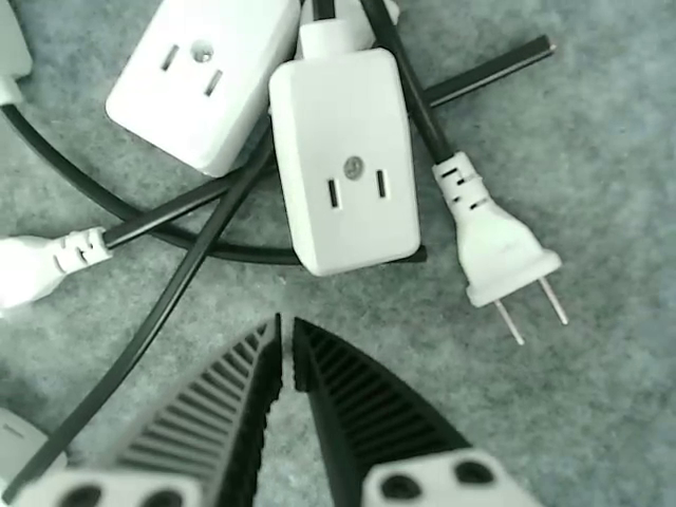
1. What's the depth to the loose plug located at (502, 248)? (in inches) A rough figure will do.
5 in
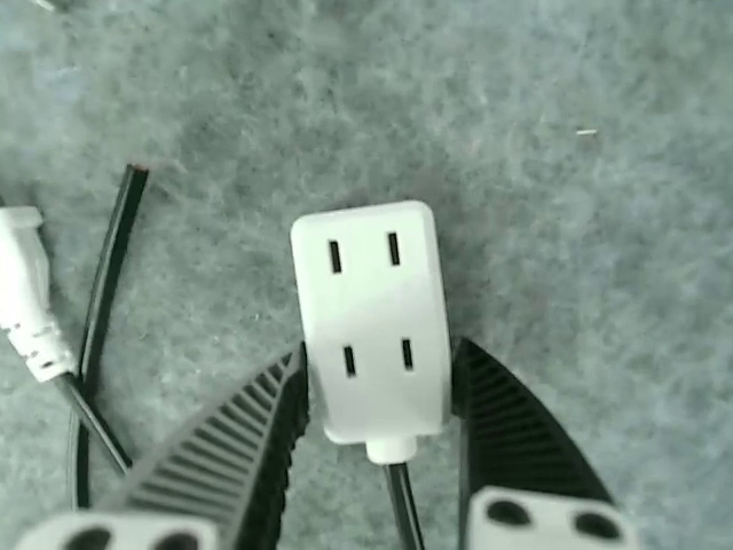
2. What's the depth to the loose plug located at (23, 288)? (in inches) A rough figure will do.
5 in
